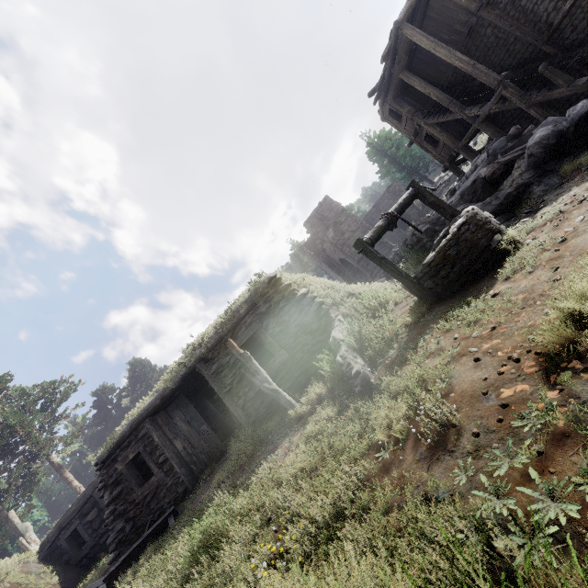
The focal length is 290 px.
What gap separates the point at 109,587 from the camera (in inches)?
263

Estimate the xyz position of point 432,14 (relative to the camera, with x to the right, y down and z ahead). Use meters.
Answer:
(6.64, -13.43, 14.11)

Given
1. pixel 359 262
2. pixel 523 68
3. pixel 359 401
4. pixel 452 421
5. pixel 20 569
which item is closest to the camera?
pixel 452 421

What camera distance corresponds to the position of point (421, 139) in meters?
18.8

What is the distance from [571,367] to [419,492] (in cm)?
157

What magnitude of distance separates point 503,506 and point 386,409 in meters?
1.93

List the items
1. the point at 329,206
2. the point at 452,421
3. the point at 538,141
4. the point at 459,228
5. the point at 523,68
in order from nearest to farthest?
1. the point at 452,421
2. the point at 459,228
3. the point at 538,141
4. the point at 523,68
5. the point at 329,206

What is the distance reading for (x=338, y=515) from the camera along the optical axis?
2910 millimetres

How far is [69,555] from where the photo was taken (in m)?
11.9

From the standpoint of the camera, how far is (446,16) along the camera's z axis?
1373 cm

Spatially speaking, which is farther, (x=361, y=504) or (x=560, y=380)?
(x=361, y=504)

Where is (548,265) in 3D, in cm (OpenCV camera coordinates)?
(317, -35, 367)

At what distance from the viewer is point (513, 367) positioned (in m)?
2.77

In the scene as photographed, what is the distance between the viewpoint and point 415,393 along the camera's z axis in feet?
11.4

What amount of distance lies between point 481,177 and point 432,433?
27.3 ft

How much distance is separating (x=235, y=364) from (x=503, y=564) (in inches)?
292

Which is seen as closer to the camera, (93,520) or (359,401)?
(359,401)

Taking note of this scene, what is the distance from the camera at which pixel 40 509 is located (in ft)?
108

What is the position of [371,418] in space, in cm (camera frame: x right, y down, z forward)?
(96, 155, 365)

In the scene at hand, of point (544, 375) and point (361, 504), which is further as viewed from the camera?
point (361, 504)

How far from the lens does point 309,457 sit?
427 centimetres

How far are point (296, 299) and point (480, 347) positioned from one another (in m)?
4.94

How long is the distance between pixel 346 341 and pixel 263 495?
2.91 metres
